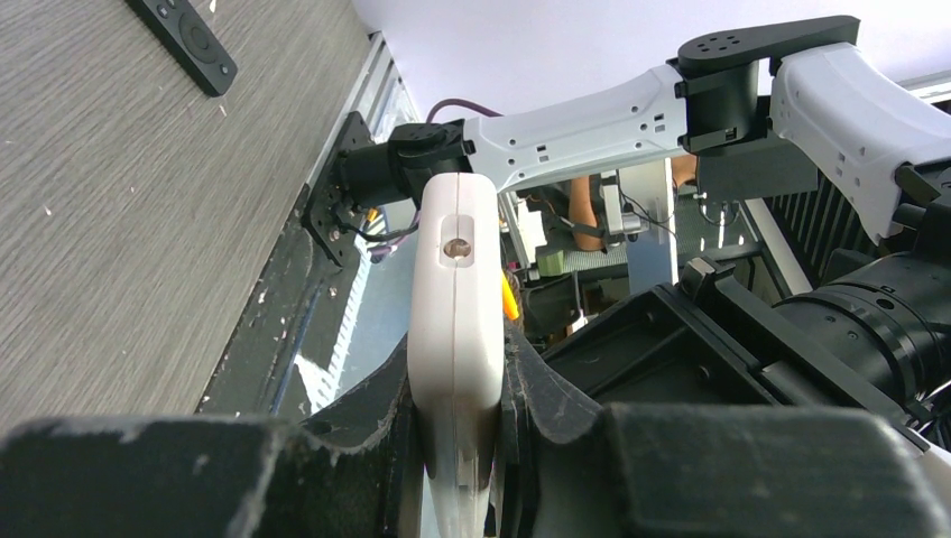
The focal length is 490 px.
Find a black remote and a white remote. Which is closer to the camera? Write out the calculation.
Black remote: at (183, 38), depth: about 31.7 cm
White remote: at (455, 280), depth: about 8.5 cm
Compare the depths: 8.5 < 31.7
Closer: white remote
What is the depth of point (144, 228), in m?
0.279
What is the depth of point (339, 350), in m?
0.455
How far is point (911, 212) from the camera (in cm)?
24.1
